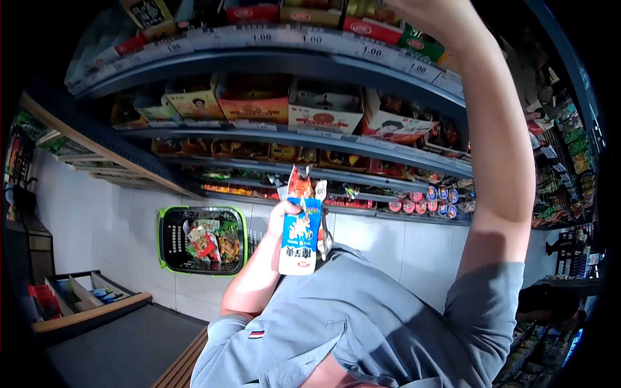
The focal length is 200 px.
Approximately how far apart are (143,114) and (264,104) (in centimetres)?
35.1

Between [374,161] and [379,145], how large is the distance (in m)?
0.225

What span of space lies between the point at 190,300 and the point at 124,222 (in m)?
0.847

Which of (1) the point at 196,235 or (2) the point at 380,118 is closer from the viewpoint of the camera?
(2) the point at 380,118

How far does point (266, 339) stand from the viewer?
8.29 inches

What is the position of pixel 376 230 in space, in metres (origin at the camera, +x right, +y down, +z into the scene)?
(0.516, 0.251, 1.411)

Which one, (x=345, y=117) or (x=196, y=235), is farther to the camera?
(x=196, y=235)

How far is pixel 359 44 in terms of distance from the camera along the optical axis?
7.39 inches

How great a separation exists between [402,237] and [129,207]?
2171 mm

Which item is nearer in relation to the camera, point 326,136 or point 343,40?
point 343,40

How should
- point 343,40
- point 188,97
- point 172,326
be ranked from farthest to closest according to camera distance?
1. point 172,326
2. point 188,97
3. point 343,40

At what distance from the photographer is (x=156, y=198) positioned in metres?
1.177

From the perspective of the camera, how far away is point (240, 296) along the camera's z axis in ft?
1.201

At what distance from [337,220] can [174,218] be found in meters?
1.061

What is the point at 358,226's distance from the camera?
141.0 centimetres

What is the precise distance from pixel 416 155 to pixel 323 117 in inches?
10.69

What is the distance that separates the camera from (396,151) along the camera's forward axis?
1.490 ft

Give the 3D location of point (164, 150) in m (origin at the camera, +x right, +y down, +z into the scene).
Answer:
(-0.591, -0.197, 0.657)

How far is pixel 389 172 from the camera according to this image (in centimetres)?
65.5

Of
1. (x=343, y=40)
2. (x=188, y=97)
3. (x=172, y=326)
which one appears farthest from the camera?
(x=172, y=326)

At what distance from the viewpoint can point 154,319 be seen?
0.966 metres

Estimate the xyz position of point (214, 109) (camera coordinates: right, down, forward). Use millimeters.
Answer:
(-211, -202, 389)

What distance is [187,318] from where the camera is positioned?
3.712ft
